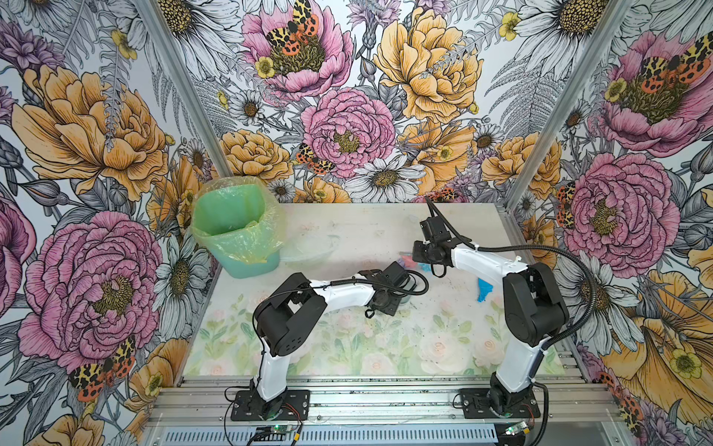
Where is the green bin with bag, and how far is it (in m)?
(241, 220), 1.000 m
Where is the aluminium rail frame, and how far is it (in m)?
(345, 410), 0.749 m
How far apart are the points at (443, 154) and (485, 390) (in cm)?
79.5
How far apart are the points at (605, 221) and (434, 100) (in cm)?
61.4
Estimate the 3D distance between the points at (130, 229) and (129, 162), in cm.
15.8
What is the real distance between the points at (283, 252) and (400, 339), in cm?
52.7
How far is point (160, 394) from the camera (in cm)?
77.8
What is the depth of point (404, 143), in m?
1.042
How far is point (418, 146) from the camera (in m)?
1.051
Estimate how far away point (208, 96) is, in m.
0.898
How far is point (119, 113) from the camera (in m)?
0.641
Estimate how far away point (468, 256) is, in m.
0.647
